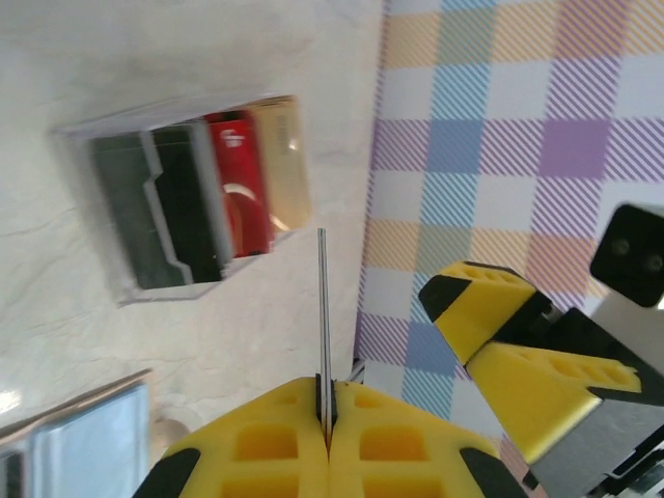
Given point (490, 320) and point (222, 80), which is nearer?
point (490, 320)

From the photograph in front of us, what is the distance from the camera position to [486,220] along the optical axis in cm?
67.5

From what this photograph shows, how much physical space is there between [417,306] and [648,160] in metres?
0.408

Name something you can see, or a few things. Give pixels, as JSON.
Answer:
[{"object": "black credit card", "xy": [323, 312]}]

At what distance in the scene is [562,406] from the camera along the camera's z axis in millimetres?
137

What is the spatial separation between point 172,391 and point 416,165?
55.2 cm

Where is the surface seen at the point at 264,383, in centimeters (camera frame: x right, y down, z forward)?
(-6.5, 13.9, 42.6)

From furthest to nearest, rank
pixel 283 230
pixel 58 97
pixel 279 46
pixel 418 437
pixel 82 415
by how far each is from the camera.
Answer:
pixel 279 46 > pixel 283 230 > pixel 82 415 > pixel 58 97 > pixel 418 437

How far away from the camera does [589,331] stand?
19.9 centimetres

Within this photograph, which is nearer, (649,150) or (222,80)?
(222,80)

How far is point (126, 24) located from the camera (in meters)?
0.229

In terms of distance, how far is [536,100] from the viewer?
0.632m

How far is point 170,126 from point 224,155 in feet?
0.137

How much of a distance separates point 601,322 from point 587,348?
0.023 meters

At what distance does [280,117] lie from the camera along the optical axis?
10.19 inches

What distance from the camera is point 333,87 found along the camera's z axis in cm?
49.9

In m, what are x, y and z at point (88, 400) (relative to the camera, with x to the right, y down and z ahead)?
(-0.138, 0.087, 0.234)

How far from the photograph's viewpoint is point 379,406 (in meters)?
0.076
